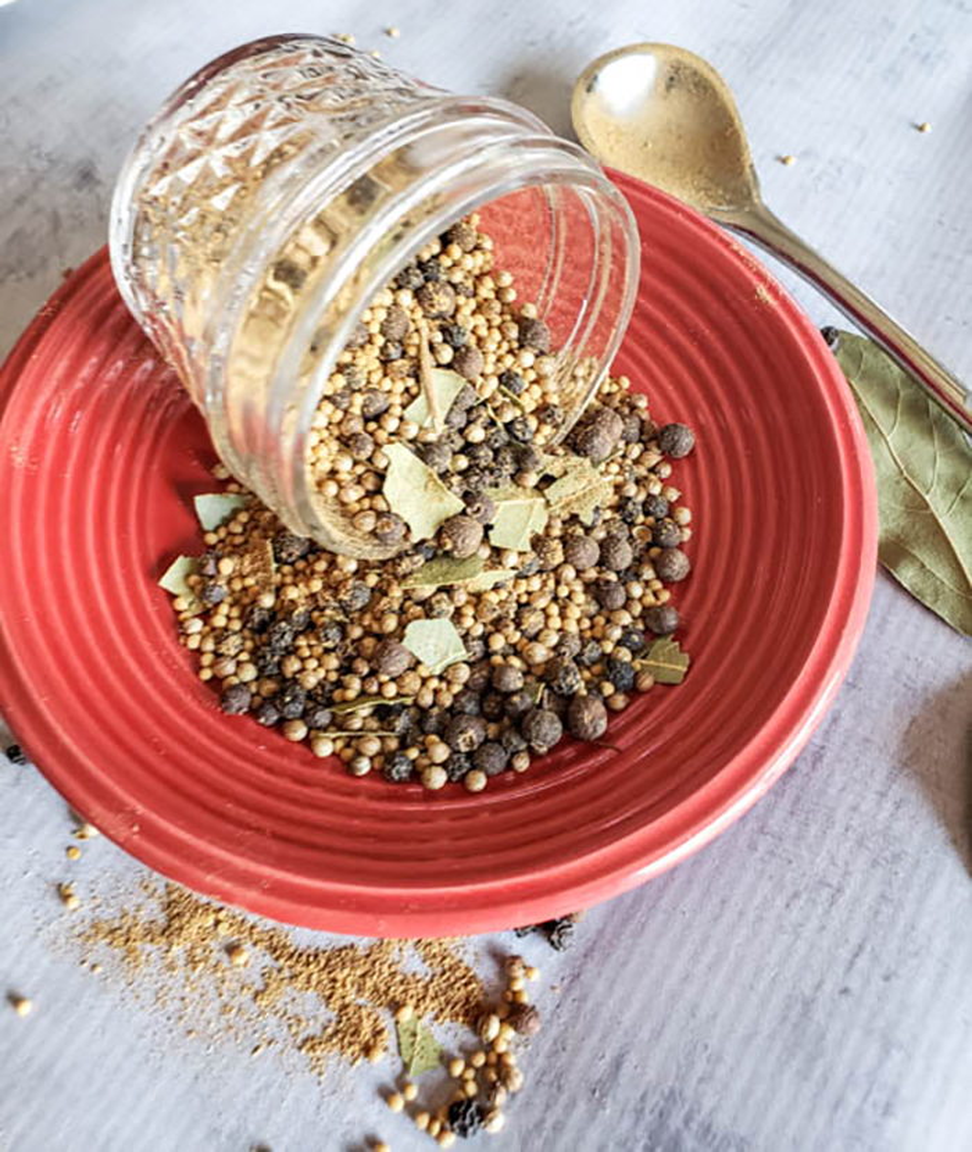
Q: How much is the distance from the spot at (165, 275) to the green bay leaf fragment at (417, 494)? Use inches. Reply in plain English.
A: Going straight from the spot at (165, 275) to the green bay leaf fragment at (417, 494) covers 2.1 inches.
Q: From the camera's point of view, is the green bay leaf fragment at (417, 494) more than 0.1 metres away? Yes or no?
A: yes
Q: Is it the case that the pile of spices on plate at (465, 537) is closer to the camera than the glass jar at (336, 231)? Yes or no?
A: no
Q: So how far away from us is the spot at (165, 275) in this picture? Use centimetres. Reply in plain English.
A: The spot at (165, 275) lies at roughly 23.2 centimetres from the camera.
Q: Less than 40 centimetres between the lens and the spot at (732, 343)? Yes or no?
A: yes
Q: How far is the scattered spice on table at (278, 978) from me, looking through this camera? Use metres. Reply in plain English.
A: The scattered spice on table at (278, 978) sits 0.249 metres from the camera.
